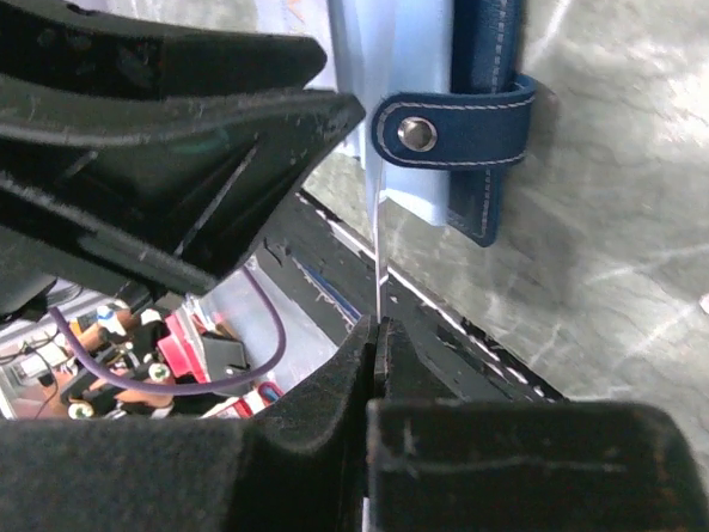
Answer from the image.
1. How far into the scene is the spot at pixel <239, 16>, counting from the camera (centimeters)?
About 29.7 cm.
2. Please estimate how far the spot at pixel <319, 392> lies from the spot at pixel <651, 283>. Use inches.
roughly 3.9 in
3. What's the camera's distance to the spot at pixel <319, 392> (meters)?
Around 0.089 m.
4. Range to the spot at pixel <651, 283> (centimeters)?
13.5 cm or so.
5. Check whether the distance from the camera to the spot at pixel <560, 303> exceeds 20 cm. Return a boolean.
false
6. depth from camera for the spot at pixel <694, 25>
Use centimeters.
It's roughly 10.0 cm from the lens.
